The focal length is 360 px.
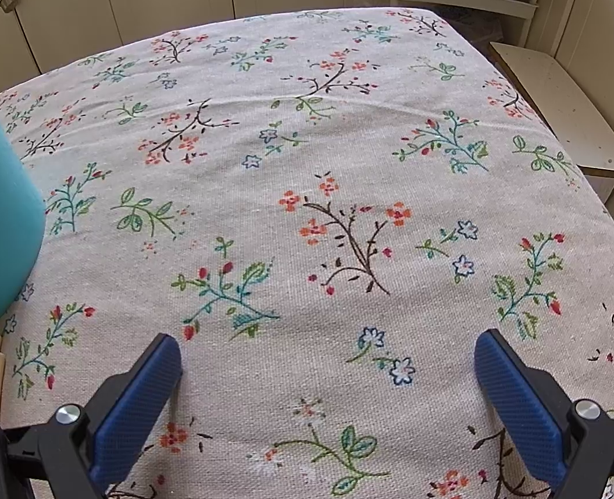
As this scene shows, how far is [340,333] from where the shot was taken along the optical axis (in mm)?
118

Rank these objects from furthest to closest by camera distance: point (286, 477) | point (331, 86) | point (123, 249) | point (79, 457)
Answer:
point (331, 86) > point (123, 249) > point (286, 477) > point (79, 457)

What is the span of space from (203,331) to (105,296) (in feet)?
0.158

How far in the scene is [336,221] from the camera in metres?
0.142

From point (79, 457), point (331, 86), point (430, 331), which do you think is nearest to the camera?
point (79, 457)

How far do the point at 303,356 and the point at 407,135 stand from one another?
118 millimetres

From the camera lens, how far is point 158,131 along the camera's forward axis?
0.182 meters

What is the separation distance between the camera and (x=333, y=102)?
0.603ft

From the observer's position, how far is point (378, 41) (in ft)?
0.737

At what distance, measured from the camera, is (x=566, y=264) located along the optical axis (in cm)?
12.2

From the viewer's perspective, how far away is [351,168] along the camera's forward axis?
0.517 feet

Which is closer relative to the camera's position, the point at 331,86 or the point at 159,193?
the point at 159,193

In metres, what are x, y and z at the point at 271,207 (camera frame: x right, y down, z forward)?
(-0.015, -0.017, 0.148)

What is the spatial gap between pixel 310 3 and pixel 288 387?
99.5cm

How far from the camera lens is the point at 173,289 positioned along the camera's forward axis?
0.429ft

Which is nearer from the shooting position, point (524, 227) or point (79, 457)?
point (79, 457)

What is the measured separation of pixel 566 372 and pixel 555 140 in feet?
0.436

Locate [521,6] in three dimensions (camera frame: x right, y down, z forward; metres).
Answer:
(0.470, -0.545, 0.552)

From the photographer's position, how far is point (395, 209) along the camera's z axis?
5.68 inches

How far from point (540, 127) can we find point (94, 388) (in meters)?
0.252

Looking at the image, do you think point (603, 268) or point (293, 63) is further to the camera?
point (293, 63)

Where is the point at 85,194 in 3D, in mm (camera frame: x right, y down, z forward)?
(-117, -28, 161)

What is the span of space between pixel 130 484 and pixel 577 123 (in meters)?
0.670
